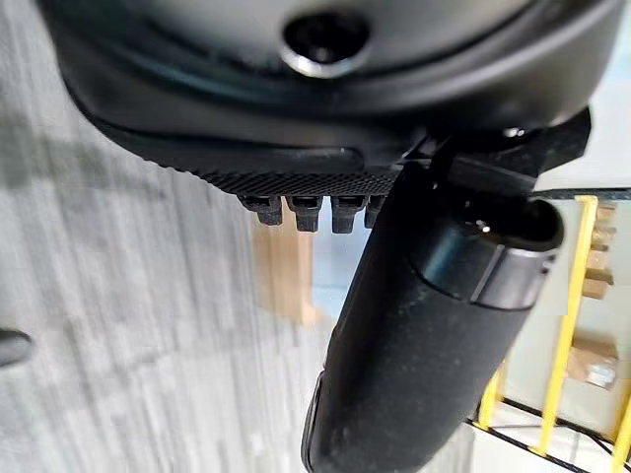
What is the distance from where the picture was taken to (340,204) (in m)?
0.150

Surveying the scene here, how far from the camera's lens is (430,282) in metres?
0.062

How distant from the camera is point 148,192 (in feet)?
1.963

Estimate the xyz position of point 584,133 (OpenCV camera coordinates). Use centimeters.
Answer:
(4.7, -2.2, 5.5)

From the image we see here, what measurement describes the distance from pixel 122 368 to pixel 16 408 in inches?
6.48

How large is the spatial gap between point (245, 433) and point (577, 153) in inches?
42.22

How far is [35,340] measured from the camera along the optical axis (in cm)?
50.6

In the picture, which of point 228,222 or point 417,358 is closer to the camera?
point 417,358

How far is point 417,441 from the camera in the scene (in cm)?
7.9

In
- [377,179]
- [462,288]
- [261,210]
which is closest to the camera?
[462,288]

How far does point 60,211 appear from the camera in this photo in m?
0.504

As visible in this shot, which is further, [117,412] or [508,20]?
[117,412]

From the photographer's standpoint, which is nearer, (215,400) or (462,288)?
(462,288)

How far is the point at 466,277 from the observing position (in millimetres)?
59

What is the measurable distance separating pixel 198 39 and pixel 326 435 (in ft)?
0.321

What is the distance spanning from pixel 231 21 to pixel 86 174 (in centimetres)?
64.4

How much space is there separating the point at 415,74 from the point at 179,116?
39 millimetres

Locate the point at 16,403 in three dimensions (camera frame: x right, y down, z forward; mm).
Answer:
(-535, 258, 496)

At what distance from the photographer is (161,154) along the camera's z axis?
6.1 centimetres

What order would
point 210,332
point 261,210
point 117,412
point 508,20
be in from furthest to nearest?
point 210,332 > point 117,412 > point 261,210 > point 508,20

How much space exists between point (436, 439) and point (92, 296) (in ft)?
2.216

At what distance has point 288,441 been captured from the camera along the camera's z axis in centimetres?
108.1

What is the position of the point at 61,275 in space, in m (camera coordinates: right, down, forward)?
(-0.470, 0.041, 0.521)
